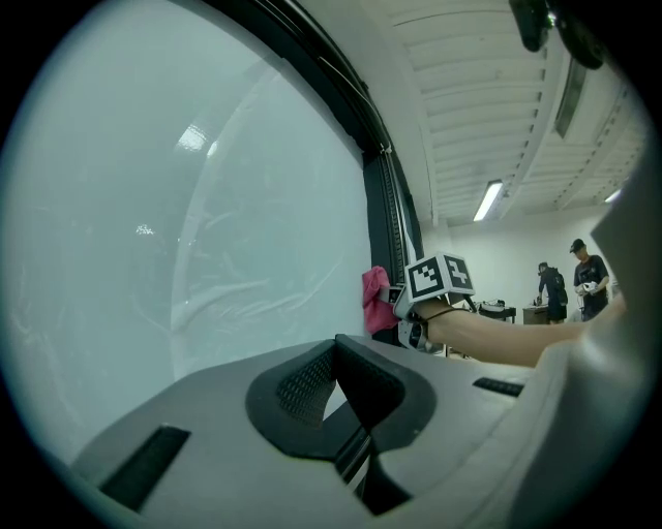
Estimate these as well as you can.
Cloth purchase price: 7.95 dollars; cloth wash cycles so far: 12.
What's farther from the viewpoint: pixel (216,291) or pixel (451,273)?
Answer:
pixel (451,273)
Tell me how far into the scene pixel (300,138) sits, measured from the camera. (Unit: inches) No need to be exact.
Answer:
9
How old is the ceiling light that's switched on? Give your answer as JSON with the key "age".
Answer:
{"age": "can't tell from the photo"}
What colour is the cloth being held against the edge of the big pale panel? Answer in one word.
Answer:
Pink
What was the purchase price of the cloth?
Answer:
The cloth cost 7.95 dollars.
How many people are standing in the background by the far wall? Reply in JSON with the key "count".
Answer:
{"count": 2}
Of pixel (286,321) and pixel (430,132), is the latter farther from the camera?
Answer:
yes
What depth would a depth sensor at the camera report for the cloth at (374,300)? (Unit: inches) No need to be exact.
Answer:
14
